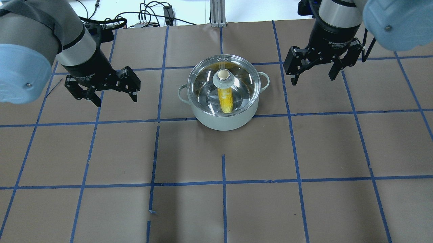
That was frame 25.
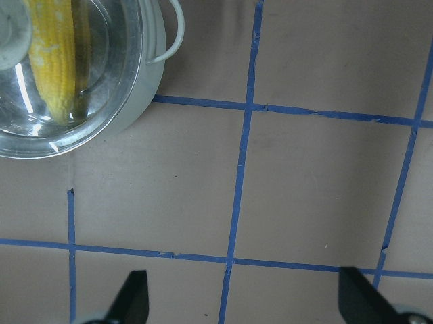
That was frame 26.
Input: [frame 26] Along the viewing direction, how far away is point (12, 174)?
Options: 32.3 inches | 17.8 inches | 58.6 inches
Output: 17.8 inches
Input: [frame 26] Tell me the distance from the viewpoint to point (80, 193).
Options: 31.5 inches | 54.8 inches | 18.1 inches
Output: 18.1 inches
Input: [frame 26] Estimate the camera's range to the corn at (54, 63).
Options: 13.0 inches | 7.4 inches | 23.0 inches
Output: 13.0 inches
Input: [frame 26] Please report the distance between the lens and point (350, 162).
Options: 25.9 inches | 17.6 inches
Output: 17.6 inches
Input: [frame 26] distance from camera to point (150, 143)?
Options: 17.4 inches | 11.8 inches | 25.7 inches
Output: 17.4 inches
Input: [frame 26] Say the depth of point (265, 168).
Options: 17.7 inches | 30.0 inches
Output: 17.7 inches
